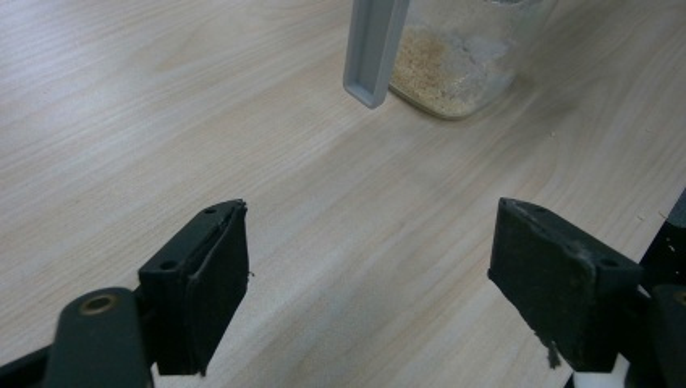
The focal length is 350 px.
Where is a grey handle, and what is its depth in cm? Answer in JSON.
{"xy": [377, 21], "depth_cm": 13.9}
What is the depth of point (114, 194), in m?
0.158
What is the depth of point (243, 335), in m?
0.129
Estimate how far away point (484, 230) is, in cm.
15.8
